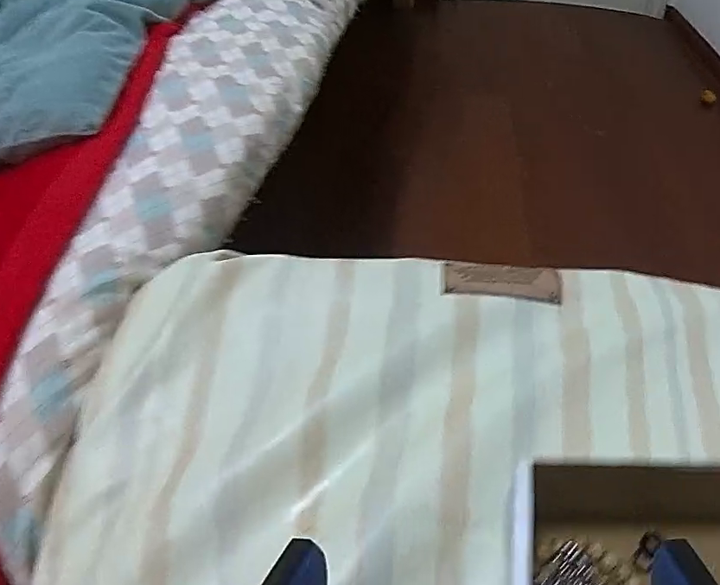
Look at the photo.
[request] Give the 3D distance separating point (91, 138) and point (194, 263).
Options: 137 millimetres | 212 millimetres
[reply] 212 millimetres
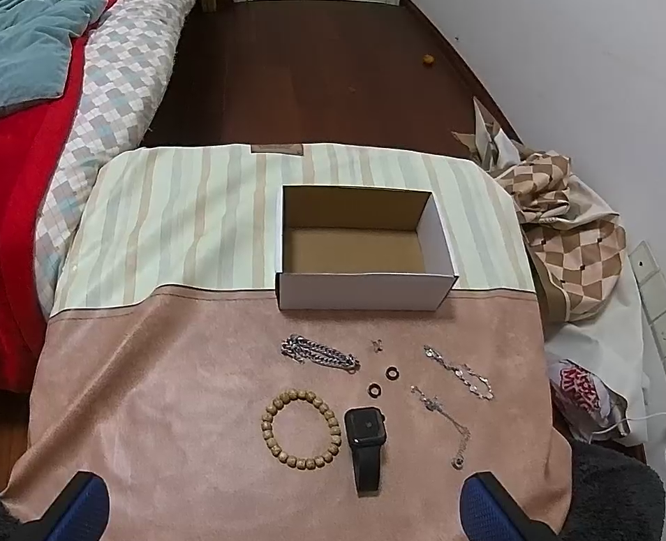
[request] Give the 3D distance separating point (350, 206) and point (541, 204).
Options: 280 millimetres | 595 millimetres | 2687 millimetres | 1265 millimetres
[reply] 595 millimetres
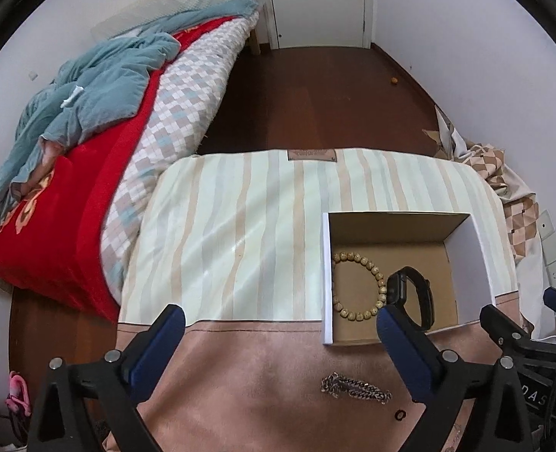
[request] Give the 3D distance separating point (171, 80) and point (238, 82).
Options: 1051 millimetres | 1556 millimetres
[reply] 1051 millimetres
